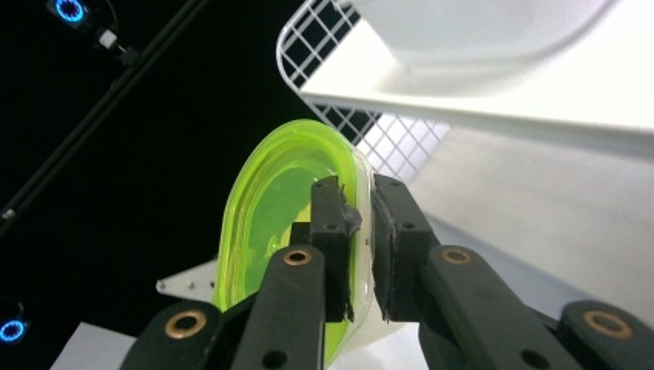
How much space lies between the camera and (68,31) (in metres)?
0.870

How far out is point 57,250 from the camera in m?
1.000

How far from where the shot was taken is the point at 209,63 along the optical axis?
1035 mm

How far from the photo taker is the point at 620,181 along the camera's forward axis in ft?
0.869

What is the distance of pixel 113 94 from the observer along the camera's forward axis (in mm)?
946

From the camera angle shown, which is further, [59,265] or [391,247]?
[59,265]

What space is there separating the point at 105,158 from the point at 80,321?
568 mm

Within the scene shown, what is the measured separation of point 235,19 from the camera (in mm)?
1028

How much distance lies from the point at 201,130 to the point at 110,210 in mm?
373

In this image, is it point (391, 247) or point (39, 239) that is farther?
point (39, 239)

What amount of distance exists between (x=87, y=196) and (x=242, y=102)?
54.8cm

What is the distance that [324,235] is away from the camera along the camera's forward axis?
77 mm

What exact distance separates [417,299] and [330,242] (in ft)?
0.077

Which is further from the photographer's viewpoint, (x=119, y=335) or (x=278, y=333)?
(x=119, y=335)

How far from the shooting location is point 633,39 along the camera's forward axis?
11.5 centimetres

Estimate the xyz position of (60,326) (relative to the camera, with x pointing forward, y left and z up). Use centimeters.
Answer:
(107.8, 86.0, -45.9)

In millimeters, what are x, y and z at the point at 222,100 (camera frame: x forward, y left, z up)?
(1087, 336, 272)

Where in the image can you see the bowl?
[266, 224]
